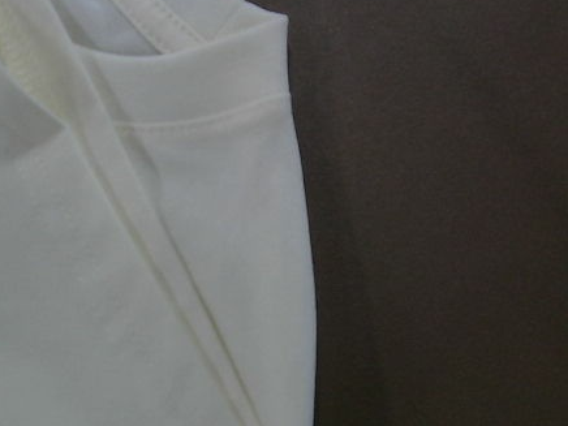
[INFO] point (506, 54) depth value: 175 millimetres
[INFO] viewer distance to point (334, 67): 175 millimetres
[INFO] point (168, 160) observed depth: 171 millimetres
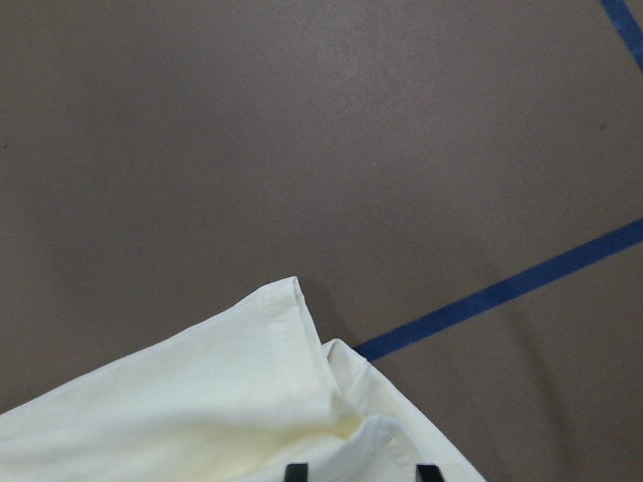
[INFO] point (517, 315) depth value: 222 millimetres
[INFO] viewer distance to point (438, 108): 237 millimetres
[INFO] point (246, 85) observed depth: 250 millimetres
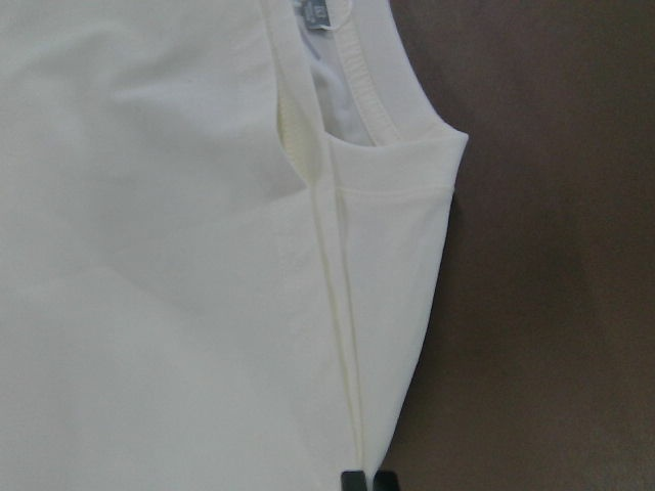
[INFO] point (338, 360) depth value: 195 millimetres
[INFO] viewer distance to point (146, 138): 239 millimetres
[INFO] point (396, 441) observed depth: 216 millimetres
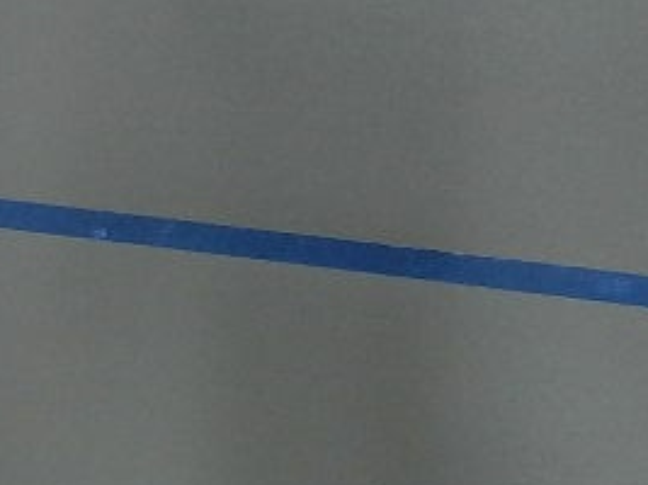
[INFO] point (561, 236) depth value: 361 millimetres
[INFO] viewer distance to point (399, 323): 369 millimetres
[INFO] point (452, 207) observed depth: 365 millimetres
